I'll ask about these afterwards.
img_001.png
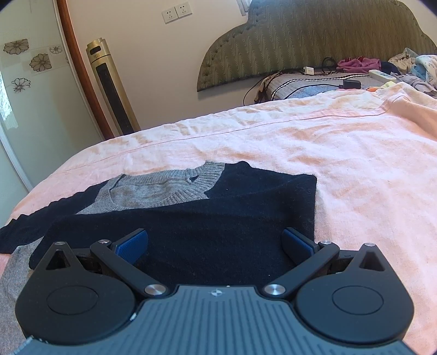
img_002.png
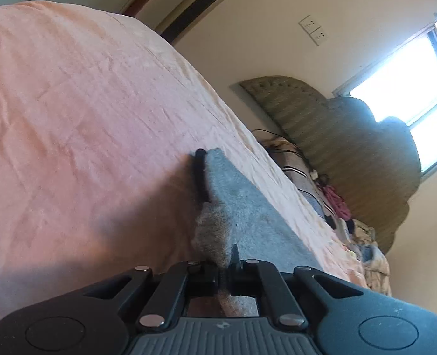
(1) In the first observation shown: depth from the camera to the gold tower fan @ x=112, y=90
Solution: 0.948 metres.
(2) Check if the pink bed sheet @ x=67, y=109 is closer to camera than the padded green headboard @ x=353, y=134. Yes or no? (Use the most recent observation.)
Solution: Yes.
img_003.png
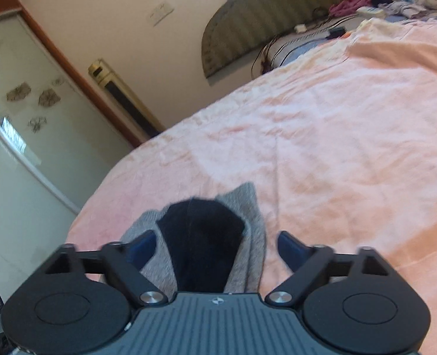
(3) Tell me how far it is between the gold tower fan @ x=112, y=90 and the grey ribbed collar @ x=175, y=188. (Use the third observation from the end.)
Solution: 1.032 metres.
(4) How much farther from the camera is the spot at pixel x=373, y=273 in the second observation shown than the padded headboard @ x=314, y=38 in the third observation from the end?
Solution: 0.261 metres.
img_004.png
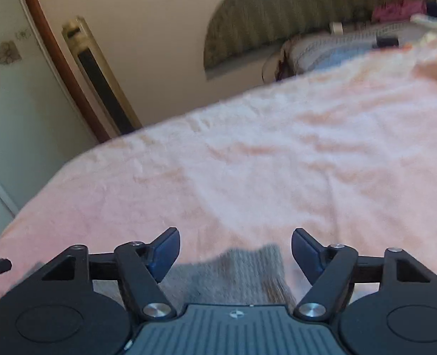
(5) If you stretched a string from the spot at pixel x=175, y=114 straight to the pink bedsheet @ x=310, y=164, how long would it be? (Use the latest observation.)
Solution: 1.212 metres.
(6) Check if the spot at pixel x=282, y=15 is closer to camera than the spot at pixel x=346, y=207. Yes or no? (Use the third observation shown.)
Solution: No.
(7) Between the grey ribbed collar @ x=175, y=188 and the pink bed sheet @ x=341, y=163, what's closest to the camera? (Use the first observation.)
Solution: The pink bed sheet.
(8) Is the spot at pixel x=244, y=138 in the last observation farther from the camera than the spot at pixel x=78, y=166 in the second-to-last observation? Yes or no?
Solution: No.
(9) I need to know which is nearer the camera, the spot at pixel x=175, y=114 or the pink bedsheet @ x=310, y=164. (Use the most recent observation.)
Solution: The pink bedsheet @ x=310, y=164.
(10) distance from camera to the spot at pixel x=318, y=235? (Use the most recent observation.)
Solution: 0.192 metres.
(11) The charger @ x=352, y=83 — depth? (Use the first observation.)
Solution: 0.531 metres.
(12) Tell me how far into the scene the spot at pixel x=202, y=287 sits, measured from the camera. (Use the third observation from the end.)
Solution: 0.095 metres.
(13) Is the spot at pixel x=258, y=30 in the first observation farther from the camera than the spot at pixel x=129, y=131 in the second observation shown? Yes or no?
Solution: Yes.
